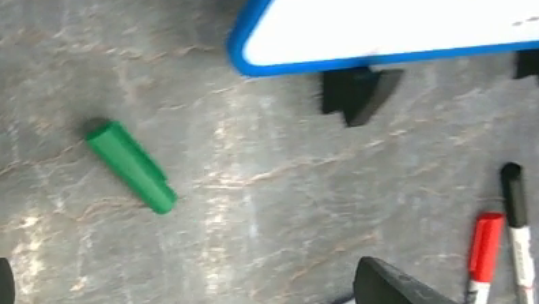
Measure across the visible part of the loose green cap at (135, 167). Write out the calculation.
True span ≈ 4.4 cm
Edges: (91, 120), (172, 207)
Apparent span = √((172 - 91)² + (207 - 120)²) = 119 px
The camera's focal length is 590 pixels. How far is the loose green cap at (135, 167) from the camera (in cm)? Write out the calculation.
Distance = focal length · true span / apparent span = 590 · 4.4 / 119 = 21.8 cm
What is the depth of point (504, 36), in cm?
27.3
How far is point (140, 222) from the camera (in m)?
0.227
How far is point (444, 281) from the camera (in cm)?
34.5
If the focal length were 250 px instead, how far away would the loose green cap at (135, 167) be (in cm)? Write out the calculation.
Distance = focal length · true span / apparent span = 250 · 4.4 / 119 = 9.2 cm
